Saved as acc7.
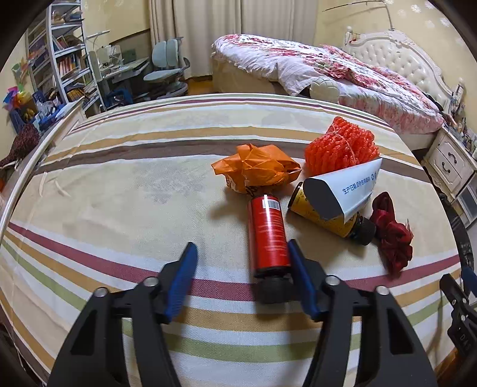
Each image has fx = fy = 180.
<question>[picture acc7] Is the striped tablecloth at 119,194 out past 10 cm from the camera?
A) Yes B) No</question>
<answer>A</answer>
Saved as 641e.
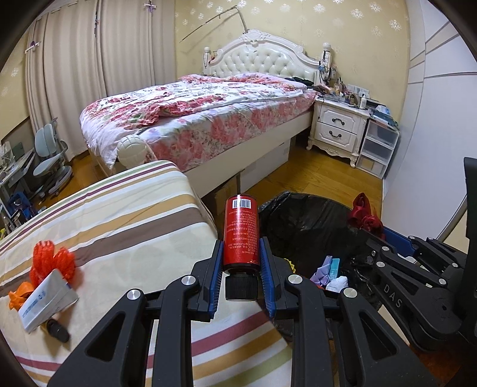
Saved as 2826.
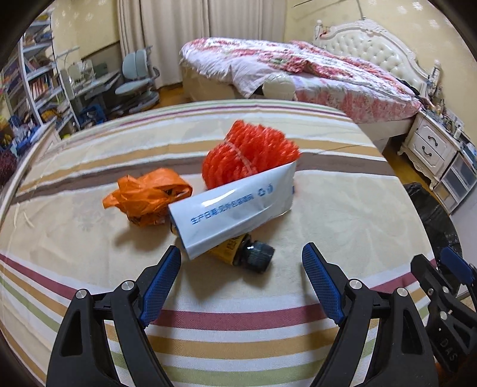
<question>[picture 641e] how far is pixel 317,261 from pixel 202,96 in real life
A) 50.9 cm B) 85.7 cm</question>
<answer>B</answer>
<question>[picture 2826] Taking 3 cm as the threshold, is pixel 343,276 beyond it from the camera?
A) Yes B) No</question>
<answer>A</answer>
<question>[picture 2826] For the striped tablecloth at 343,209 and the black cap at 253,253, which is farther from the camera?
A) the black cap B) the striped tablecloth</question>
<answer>B</answer>
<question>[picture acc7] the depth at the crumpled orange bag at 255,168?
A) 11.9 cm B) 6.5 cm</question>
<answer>A</answer>
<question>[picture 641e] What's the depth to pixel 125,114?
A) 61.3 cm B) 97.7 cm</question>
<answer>A</answer>
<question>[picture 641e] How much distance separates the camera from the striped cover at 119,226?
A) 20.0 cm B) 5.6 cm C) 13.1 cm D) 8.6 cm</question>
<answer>A</answer>
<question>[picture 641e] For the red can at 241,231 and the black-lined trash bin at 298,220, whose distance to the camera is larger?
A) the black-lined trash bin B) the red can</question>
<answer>A</answer>
